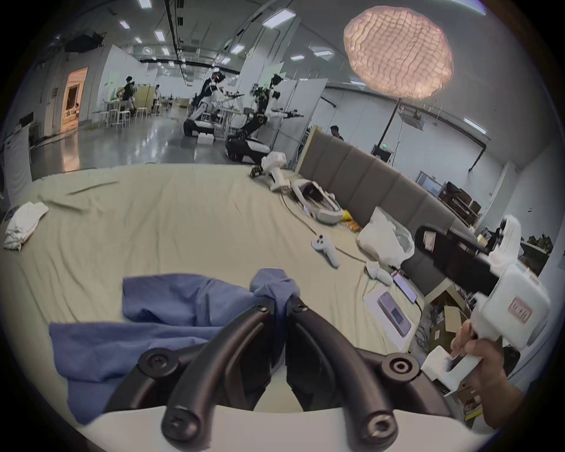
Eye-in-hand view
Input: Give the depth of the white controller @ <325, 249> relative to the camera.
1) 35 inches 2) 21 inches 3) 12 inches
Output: 2)
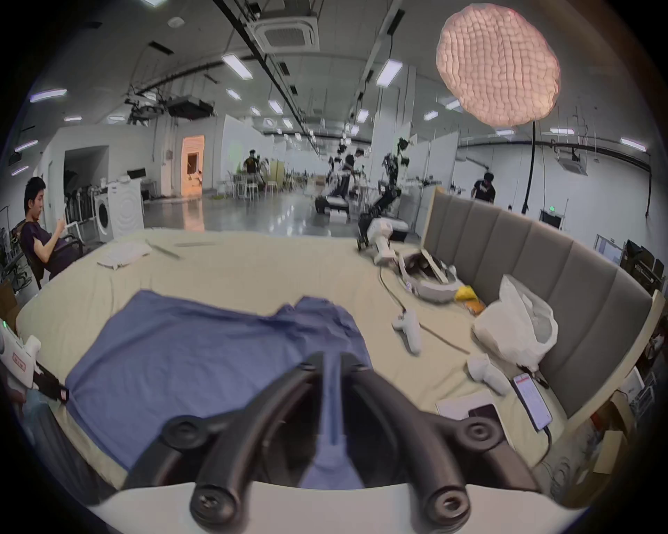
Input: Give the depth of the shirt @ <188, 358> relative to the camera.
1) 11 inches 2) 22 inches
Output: 1)
